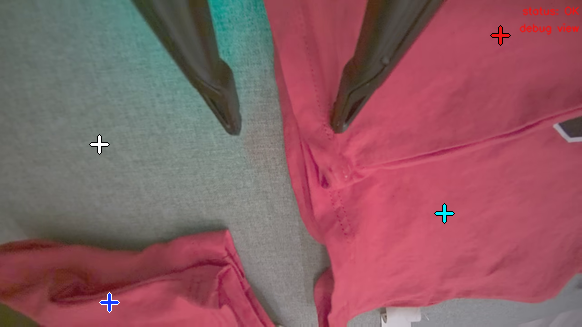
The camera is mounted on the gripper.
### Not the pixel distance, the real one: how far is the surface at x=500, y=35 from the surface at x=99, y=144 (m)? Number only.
0.197

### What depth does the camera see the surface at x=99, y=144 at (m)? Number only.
0.113

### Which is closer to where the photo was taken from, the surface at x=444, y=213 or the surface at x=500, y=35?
surface at x=500, y=35

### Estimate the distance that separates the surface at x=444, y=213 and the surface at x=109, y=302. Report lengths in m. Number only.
0.192

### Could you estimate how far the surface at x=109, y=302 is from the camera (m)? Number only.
0.112

